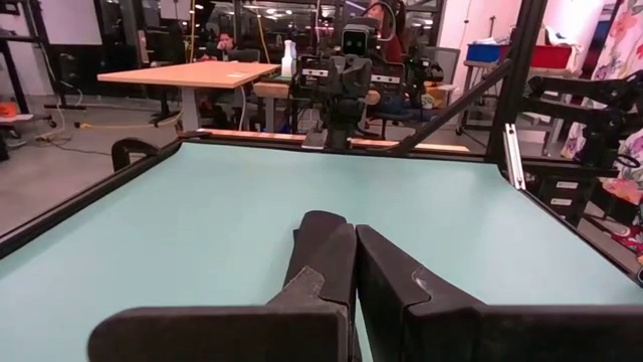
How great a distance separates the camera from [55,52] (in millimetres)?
2782

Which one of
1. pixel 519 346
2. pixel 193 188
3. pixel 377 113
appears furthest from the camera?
pixel 377 113

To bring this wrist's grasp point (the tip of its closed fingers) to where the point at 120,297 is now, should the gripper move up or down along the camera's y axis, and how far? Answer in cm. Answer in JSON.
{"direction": "down", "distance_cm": 9.2}

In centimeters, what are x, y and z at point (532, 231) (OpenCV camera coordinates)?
(29.2, 6.8, 45.1)

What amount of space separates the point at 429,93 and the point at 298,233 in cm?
163.4

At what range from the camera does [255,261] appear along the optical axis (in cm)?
37.2

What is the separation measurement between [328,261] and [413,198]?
1.572ft

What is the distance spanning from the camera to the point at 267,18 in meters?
3.197

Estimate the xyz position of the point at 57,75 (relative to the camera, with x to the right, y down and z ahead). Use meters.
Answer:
(-2.356, -0.949, 2.840)

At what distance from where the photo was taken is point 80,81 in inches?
116.13

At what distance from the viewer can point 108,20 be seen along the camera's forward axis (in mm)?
2869

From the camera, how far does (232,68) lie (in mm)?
1933

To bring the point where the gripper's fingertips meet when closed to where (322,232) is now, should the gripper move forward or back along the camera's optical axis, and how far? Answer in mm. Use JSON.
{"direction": "forward", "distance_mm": 301}

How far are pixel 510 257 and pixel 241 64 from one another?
82.76 inches

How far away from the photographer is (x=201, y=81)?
144.3 cm

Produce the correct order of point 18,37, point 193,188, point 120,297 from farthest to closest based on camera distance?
point 18,37, point 193,188, point 120,297

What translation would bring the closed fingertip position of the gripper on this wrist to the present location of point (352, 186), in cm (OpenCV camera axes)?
(3.8, -1.4, 45.6)

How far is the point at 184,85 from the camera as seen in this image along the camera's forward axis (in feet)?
4.802

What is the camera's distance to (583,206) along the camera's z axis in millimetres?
664

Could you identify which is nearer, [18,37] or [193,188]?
[193,188]

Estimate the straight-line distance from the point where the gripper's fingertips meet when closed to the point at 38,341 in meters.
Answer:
0.314

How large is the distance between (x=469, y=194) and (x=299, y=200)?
28.9cm

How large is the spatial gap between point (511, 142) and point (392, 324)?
26.62 inches

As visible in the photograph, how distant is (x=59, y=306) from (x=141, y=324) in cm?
36.4

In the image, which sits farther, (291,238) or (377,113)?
(377,113)

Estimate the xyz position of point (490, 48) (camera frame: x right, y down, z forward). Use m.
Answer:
(1.109, -0.898, 2.152)

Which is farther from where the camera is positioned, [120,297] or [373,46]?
[373,46]
